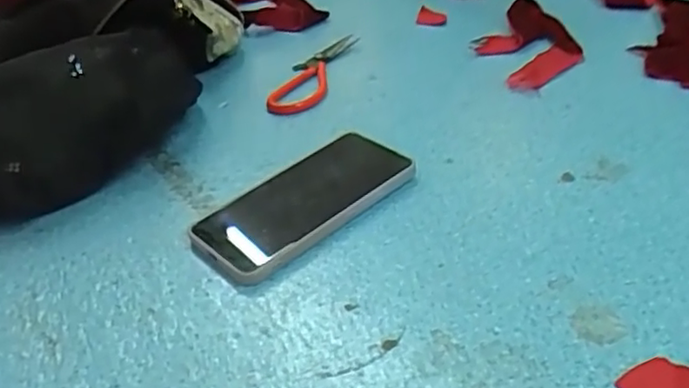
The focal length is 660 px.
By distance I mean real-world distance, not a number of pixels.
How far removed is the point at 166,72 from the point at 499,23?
0.34 meters

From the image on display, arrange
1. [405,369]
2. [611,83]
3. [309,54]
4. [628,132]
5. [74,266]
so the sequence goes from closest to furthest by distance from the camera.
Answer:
[405,369] → [74,266] → [628,132] → [611,83] → [309,54]

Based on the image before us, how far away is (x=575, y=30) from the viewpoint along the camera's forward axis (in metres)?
0.68

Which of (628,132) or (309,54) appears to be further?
(309,54)

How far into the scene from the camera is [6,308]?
433 millimetres

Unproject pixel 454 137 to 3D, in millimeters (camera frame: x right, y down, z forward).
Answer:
(89, -46, 538)

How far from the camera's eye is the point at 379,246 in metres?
0.45

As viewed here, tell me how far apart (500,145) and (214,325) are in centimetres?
26.4

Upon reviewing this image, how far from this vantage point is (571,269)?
0.41 m

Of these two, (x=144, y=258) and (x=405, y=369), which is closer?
(x=405, y=369)

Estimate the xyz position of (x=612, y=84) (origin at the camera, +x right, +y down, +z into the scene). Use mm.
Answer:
(238, -97, 588)

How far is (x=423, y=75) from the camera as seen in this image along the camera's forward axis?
0.63 metres

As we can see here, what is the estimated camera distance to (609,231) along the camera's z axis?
0.44m

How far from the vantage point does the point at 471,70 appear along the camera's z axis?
63.3 cm

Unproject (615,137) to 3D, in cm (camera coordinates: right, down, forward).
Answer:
(21.1, -4.4, 51.7)

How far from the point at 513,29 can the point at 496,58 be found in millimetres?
49

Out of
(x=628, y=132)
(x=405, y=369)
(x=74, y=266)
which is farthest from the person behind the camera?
(x=628, y=132)

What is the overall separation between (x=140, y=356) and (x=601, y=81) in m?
0.45

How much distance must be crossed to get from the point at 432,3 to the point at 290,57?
0.627 feet

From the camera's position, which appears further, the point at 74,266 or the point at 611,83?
the point at 611,83

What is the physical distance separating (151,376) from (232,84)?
0.36 m

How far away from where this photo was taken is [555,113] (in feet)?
1.85

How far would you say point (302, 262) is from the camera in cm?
44.2
